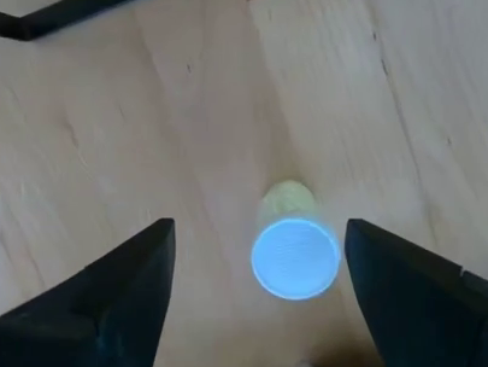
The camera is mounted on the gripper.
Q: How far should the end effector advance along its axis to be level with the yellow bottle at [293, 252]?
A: ~0.6cm
